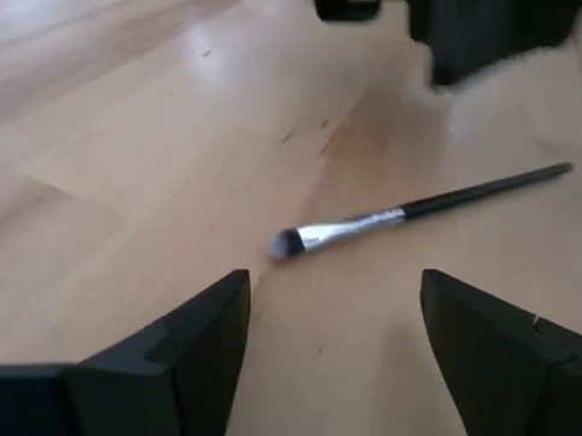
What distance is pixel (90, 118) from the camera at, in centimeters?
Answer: ~16.2 centimeters.
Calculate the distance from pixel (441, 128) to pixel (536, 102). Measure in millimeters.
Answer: ~96 millimeters.
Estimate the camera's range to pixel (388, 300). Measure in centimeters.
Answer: ~12.2 centimeters.
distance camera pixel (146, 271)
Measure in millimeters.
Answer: ~116 millimeters.
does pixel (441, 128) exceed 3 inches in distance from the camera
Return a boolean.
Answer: True
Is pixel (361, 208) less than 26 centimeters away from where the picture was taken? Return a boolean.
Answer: True
